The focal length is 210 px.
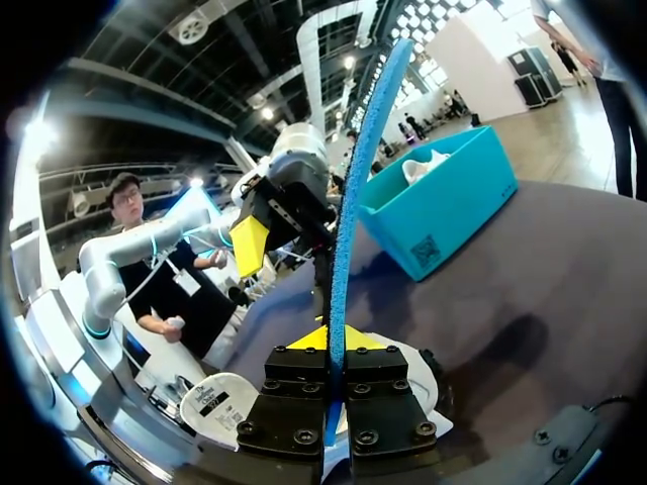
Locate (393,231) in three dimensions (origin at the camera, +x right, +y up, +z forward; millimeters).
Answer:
(82, 24, 303)

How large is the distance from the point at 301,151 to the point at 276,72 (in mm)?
6488

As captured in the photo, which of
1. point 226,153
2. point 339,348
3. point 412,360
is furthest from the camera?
point 226,153

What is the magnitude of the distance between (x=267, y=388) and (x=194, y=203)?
215.8 cm

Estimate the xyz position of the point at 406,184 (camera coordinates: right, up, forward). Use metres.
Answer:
(0.223, 0.206, 0.640)

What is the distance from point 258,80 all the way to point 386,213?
649.0 cm

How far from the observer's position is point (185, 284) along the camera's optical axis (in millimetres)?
812

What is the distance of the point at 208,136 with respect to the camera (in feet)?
15.287

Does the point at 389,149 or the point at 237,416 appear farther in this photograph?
the point at 389,149

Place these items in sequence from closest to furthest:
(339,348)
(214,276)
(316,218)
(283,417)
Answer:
(283,417)
(339,348)
(316,218)
(214,276)

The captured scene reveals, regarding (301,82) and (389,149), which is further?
(389,149)

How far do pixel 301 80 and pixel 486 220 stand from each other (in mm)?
7184

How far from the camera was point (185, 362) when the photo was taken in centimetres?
215.6

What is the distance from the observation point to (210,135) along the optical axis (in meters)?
4.701

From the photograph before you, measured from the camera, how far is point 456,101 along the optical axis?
477.0cm

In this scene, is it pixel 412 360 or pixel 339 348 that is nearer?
pixel 339 348

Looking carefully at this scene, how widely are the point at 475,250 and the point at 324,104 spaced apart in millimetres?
8179

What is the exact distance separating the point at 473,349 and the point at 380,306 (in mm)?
192

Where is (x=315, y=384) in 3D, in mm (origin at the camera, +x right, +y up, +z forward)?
(-8, -51, 68)

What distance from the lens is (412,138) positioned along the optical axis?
624.3 centimetres

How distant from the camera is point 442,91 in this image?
4.881 metres

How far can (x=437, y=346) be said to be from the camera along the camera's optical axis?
214mm

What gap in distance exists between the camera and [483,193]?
0.298m
